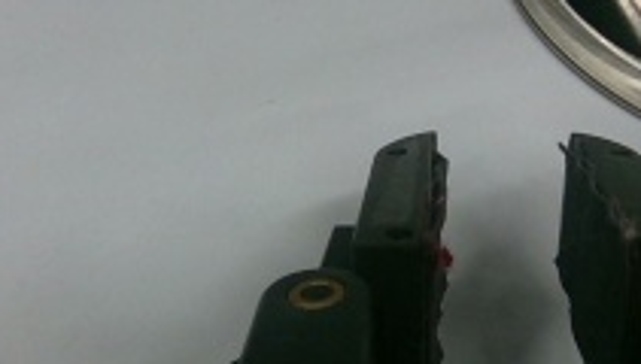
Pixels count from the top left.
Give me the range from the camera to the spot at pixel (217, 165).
about 0.135 m
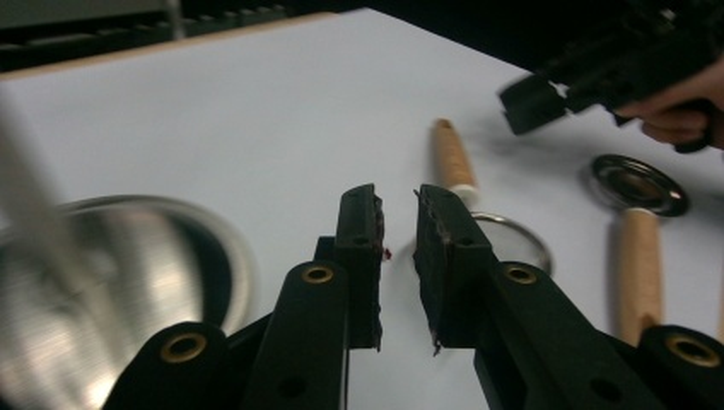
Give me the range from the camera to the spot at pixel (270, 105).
about 0.329 m
